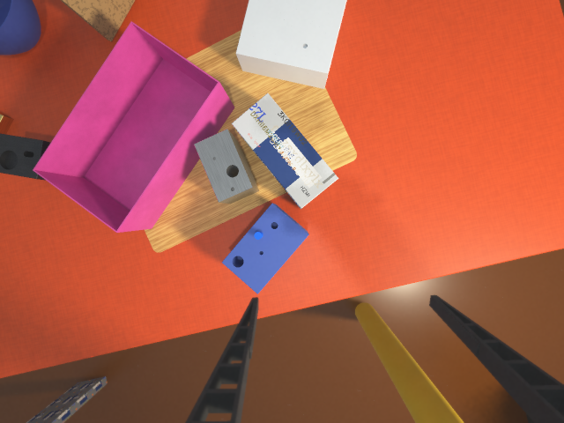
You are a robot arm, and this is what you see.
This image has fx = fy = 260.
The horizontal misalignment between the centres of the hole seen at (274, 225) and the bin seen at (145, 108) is 24 cm.
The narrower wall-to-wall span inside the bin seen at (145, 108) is 15 cm.
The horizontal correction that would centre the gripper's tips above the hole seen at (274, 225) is 6 cm.
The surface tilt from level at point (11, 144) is 0°.
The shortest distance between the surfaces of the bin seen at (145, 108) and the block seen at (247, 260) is 14 cm.
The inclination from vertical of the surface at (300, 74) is 0°.
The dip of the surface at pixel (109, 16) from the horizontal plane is 77°.
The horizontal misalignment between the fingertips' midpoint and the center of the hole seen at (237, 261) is 11 cm.
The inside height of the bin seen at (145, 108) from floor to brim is 8 cm.
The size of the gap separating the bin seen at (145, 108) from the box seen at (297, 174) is 3 cm.
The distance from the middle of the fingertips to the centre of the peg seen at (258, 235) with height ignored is 8 cm.
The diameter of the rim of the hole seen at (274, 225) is 1 cm.
